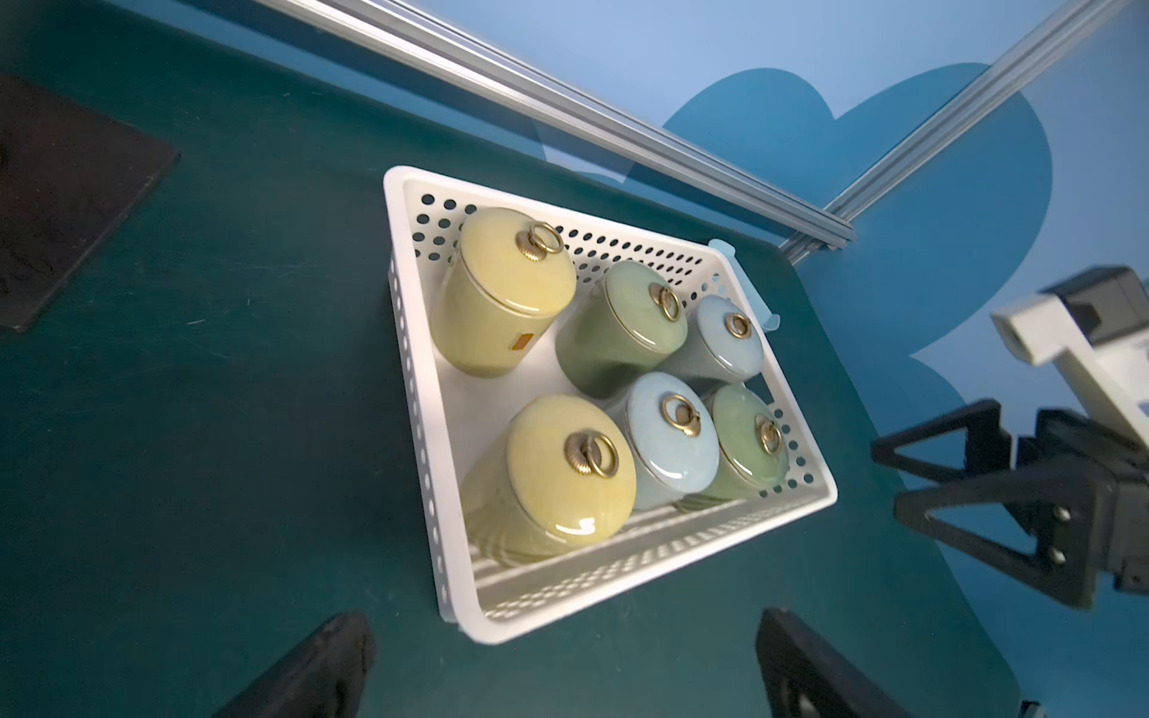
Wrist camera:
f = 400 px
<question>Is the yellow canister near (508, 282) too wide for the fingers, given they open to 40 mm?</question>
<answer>yes</answer>
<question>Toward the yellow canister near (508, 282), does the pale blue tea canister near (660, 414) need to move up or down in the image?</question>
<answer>up</answer>
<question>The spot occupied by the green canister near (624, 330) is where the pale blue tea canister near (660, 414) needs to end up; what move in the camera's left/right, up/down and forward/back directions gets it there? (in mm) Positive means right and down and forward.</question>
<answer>(-17, -54, 38)</answer>
